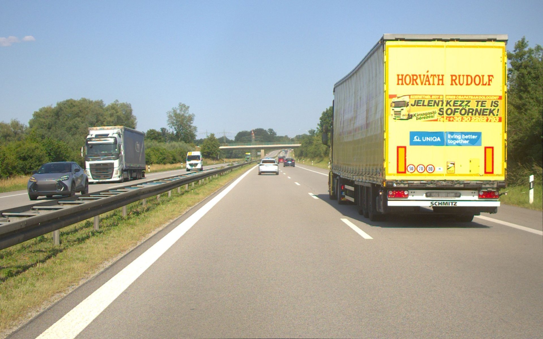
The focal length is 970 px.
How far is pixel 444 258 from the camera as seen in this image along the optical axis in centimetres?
1460

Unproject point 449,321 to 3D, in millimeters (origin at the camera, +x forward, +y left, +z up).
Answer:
(9036, -1675, -1442)

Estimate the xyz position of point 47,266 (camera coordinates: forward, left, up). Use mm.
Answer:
(12855, 2947, -1320)

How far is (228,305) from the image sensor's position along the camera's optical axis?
10045mm

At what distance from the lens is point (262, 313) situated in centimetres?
947

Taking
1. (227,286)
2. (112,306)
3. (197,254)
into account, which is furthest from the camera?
(197,254)

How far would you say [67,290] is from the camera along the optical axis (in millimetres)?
11102

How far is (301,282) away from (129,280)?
2123 mm

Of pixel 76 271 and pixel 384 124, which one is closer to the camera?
pixel 76 271

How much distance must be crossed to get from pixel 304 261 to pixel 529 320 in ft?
17.7

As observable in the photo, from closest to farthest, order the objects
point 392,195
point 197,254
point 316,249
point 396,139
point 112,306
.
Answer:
point 112,306 < point 197,254 < point 316,249 < point 396,139 < point 392,195

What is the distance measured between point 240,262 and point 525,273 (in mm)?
3999

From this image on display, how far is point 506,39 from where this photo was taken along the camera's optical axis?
19.3 meters

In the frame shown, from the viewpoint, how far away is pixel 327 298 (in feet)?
34.4

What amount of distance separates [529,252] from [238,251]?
4721 mm

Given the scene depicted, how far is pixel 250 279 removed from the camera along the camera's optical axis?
39.8 feet

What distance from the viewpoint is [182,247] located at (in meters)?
16.3

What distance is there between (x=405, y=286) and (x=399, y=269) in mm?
1617

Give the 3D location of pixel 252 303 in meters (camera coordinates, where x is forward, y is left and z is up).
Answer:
(10.11, 0.18, -1.43)

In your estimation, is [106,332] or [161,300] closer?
[106,332]

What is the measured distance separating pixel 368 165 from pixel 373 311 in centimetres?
1531

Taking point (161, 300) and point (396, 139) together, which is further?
point (396, 139)

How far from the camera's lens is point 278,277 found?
12279 millimetres
